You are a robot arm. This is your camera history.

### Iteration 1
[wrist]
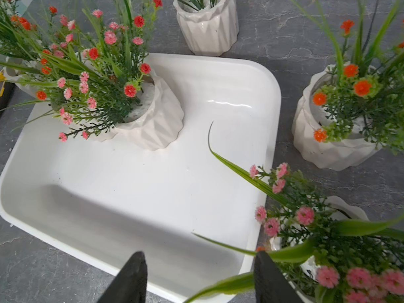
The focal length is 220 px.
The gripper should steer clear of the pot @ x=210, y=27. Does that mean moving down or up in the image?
down
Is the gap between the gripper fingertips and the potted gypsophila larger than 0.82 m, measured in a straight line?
no

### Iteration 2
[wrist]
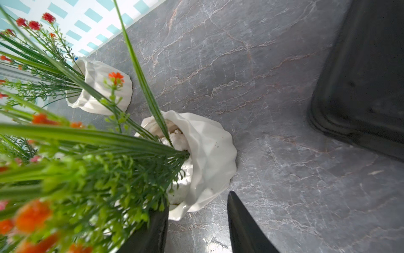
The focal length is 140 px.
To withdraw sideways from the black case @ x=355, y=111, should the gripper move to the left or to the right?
left
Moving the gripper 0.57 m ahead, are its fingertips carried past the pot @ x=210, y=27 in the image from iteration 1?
yes
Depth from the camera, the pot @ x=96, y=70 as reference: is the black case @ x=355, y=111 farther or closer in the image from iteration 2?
closer
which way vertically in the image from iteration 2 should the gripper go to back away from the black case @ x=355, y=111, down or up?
down
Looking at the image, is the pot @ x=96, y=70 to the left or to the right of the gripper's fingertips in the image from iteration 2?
left
